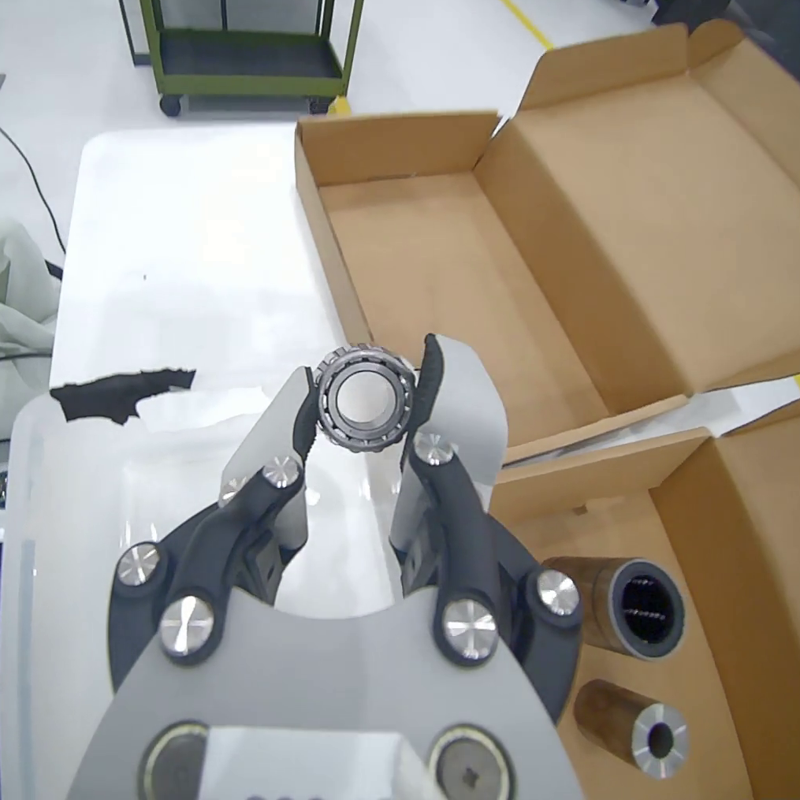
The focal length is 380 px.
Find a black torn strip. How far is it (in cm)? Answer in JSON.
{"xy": [122, 394], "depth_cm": 18.3}
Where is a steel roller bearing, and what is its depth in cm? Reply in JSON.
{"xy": [363, 407], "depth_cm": 12.6}
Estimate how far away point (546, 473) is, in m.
0.21
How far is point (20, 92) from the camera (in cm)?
122.5
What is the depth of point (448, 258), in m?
0.36
